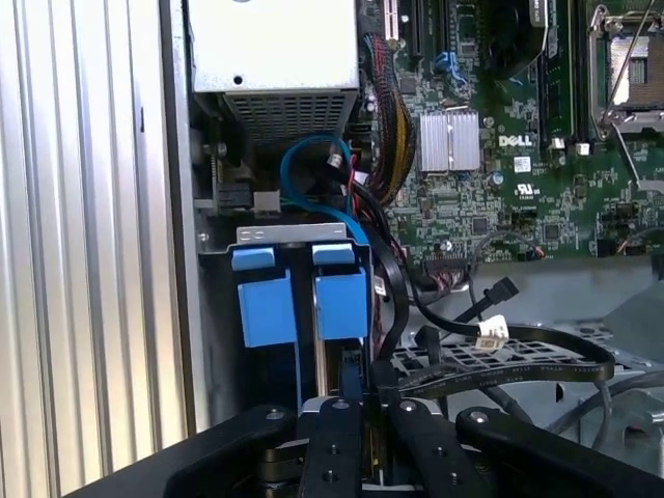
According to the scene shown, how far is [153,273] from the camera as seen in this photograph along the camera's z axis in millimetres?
312

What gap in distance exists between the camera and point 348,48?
6.08 inches

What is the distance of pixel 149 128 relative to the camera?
0.31 metres

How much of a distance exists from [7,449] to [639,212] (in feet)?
1.70

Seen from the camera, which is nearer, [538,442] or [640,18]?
[538,442]

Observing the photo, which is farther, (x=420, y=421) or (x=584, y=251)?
(x=584, y=251)

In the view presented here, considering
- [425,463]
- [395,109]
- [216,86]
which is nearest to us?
[425,463]

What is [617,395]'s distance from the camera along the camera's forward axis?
0.679 feet

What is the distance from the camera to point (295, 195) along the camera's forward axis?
0.746 ft

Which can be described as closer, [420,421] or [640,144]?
[420,421]

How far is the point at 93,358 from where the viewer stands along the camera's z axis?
310mm

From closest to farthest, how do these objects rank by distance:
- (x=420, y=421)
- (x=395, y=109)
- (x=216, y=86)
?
(x=420, y=421) → (x=216, y=86) → (x=395, y=109)

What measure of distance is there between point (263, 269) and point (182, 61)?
8.2 cm

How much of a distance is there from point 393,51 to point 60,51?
247 millimetres

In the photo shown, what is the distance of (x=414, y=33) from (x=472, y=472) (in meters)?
0.30

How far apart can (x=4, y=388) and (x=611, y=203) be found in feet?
1.60

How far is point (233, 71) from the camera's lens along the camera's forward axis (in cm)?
15.1

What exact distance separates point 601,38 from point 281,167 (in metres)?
0.27

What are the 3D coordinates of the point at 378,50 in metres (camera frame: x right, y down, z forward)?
(0.025, -0.112, 0.225)

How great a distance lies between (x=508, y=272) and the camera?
12.83 inches

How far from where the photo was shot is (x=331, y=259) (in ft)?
0.54

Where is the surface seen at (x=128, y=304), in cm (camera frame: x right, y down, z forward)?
(-15.6, 3.9, 31.1)

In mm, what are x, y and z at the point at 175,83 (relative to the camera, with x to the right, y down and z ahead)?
(-56, -61, 146)
